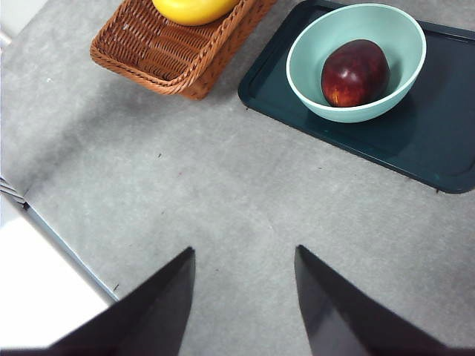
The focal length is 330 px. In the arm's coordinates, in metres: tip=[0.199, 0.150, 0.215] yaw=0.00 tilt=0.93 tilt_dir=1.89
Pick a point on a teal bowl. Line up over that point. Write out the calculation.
Teal bowl: at (384, 25)
Where the gripper would land: (329, 314)
Offset right in the image ≈ 0.089 m
Offset up in the image ≈ 0.251 m
Image right, in the arm's axes = (cos(yaw), sin(yaw)) = (cos(0.00), sin(0.00)) = (1.000, 0.000)
Image up, in the arm's axes = (-sin(yaw), cos(yaw)) = (0.000, 1.000)
Move = offset right × image right + offset up × image up = 0.089 × (1.000, 0.000) + 0.251 × (0.000, 1.000) = (0.089, 0.251) m
Target = tip + move = (0.199, 0.150) + (0.089, 0.251) = (0.288, 0.401) m
Distance to move = √(0.089² + 0.251²) = 0.266 m
Lined up to begin with (within 0.02 m)? 0.266 ≥ 0.02, so no
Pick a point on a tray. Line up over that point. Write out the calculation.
Tray: at (423, 139)
Where the gripper would land: (329, 314)
Offset right in the image ≈ 0.103 m
Offset up in the image ≈ 0.146 m
Image right, in the arm's axes = (cos(yaw), sin(yaw)) = (cos(0.00), sin(0.00)) = (1.000, 0.000)
Image up, in the arm's axes = (-sin(yaw), cos(yaw)) = (0.000, 1.000)
Move = offset right × image right + offset up × image up = 0.103 × (1.000, 0.000) + 0.146 × (0.000, 1.000) = (0.103, 0.146) m
Target = tip + move = (0.199, 0.150) + (0.103, 0.146) = (0.302, 0.296) m
Distance to move = √(0.103² + 0.146²) = 0.179 m
Lined up to begin with (within 0.02 m)? 0.179 ≥ 0.02, so no
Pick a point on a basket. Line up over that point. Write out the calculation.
Basket: at (168, 57)
Where the gripper would land: (329, 314)
Offset right in the image ≈ -0.176 m
Offset up in the image ≈ 0.333 m
Image right, in the arm's axes = (cos(yaw), sin(yaw)) = (cos(0.00), sin(0.00)) = (1.000, 0.000)
Image up, in the arm's axes = (-sin(yaw), cos(yaw)) = (0.000, 1.000)
Move = offset right × image right + offset up × image up = -0.176 × (1.000, 0.000) + 0.333 × (0.000, 1.000) = (-0.176, 0.333) m
Target = tip + move = (0.199, 0.150) + (-0.176, 0.333) = (0.023, 0.483) m
Distance to move = √((-0.176)² + 0.333²) = 0.377 m
Lined up to begin with (within 0.02 m)? 0.377 ≥ 0.02, so no
